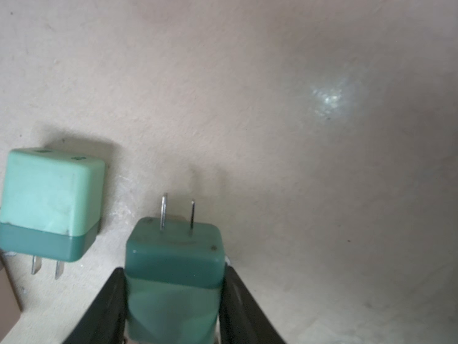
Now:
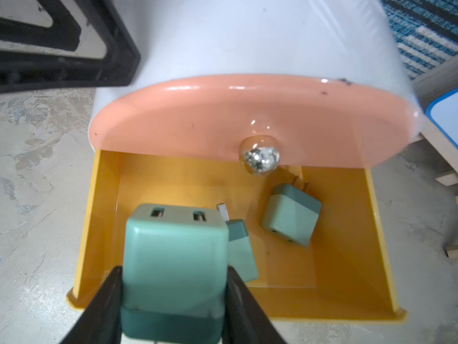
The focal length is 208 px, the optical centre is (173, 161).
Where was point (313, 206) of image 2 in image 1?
out of view
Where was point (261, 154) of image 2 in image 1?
out of view
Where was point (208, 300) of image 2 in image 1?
moved
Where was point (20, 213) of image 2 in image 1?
out of view
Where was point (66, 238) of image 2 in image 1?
out of view
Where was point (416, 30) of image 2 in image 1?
out of view
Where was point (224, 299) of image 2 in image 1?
on the gripper
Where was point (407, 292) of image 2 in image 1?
out of view
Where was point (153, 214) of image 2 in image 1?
moved
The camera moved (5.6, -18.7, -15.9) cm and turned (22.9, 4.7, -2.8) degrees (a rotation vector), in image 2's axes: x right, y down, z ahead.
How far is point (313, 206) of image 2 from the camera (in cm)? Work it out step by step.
Match in image 1: out of view, so can't triangulate
Estimated depth ≈ 20.2 cm
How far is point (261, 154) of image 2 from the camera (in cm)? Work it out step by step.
Match in image 1: out of view, so can't triangulate
Estimated depth ≈ 11.5 cm
